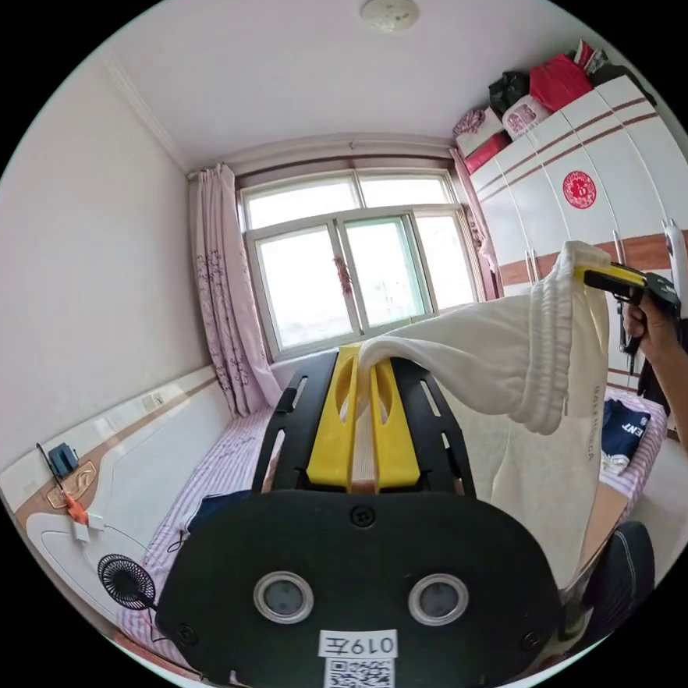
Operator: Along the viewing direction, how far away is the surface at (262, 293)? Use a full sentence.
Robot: The image puts the surface at (262, 293) at a depth of 2.20 meters.
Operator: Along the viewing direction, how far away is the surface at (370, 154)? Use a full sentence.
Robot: The image puts the surface at (370, 154) at a depth of 1.96 meters.
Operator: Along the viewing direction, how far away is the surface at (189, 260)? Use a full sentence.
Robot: The image puts the surface at (189, 260) at a depth of 1.74 meters.
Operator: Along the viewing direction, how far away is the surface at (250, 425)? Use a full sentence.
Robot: The image puts the surface at (250, 425) at a depth of 1.70 meters.
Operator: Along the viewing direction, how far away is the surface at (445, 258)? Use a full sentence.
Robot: The image puts the surface at (445, 258) at a depth of 2.60 meters.
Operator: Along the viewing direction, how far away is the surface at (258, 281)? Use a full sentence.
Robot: The image puts the surface at (258, 281) at a depth of 2.17 meters.
